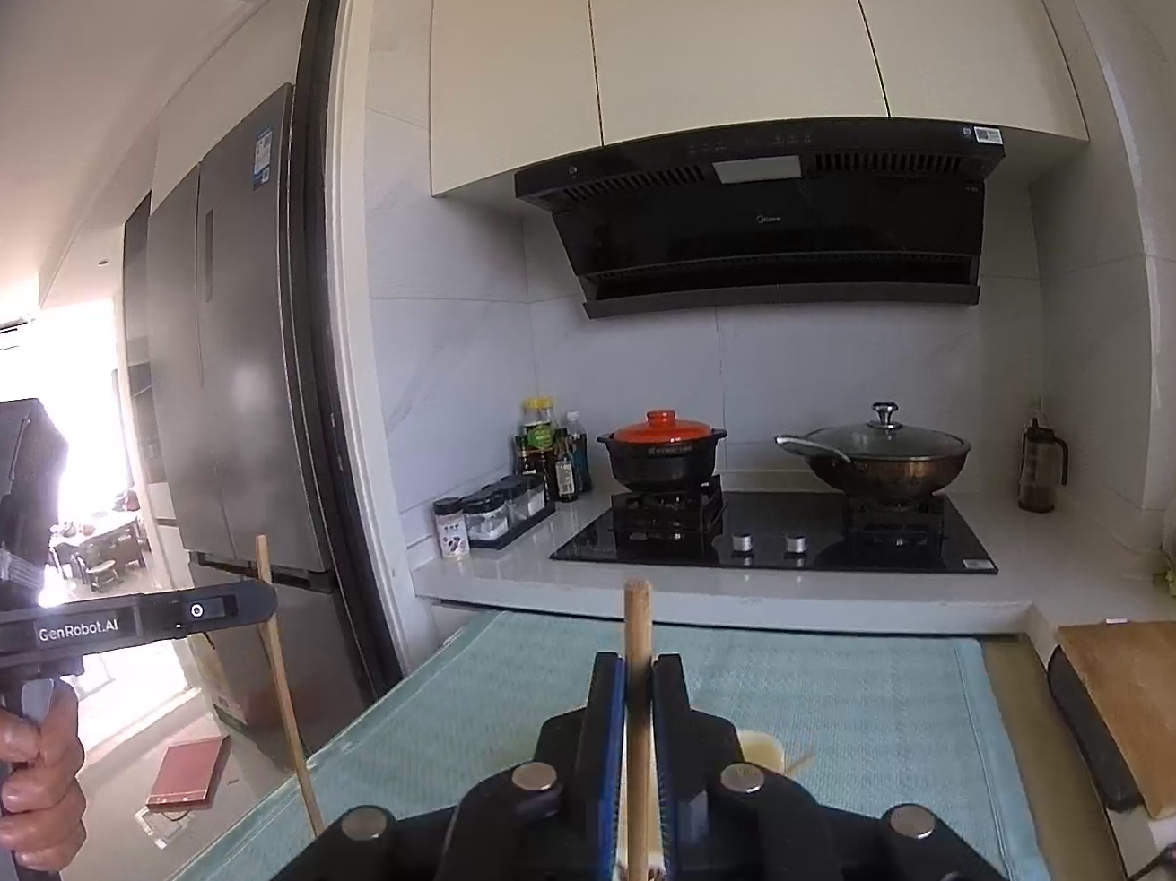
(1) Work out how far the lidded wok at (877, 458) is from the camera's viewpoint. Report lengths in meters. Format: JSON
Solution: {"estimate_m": 0.803}
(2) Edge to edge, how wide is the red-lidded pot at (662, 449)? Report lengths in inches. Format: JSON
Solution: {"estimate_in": 8.0}
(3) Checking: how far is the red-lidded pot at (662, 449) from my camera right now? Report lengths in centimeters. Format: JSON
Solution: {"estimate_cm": 98.7}
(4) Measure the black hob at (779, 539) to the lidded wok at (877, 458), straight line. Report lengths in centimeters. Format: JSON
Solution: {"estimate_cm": 22.6}
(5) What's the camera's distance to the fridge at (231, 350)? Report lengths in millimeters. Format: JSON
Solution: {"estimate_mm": 918}
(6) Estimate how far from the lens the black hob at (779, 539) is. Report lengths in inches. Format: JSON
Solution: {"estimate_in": 36.8}
